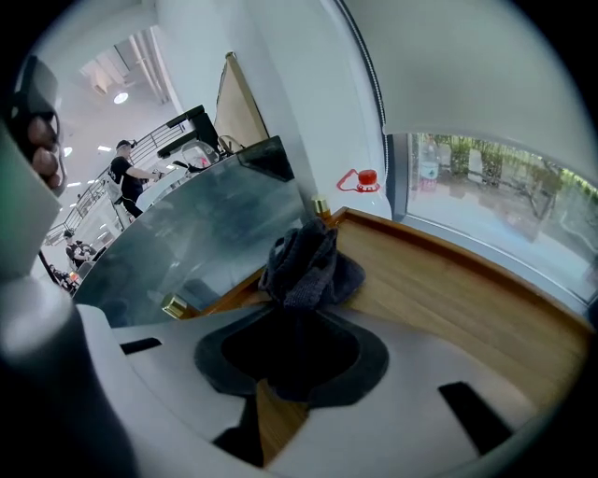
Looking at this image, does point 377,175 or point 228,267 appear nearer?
point 228,267

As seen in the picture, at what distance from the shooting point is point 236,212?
167mm

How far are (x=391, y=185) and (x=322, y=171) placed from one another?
0.253 m

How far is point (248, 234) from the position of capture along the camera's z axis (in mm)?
185

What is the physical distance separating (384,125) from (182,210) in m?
0.399

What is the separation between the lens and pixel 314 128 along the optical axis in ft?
0.601

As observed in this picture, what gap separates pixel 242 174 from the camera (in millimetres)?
154

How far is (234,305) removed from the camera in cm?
14.4

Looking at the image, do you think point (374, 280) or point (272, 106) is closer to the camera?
point (374, 280)

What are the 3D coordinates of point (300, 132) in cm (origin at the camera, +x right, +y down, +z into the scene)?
(0.4, -14.7, 17.5)

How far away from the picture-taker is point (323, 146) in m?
0.203

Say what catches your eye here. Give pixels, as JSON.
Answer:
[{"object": "window", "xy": [485, 186]}]

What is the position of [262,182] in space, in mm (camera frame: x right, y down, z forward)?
(-46, -67, 172)

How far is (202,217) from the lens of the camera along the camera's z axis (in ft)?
0.478

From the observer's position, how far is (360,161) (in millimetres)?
261

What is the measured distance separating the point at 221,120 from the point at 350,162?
1.422ft

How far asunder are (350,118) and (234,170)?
0.764 feet

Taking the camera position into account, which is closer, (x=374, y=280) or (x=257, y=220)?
(x=374, y=280)
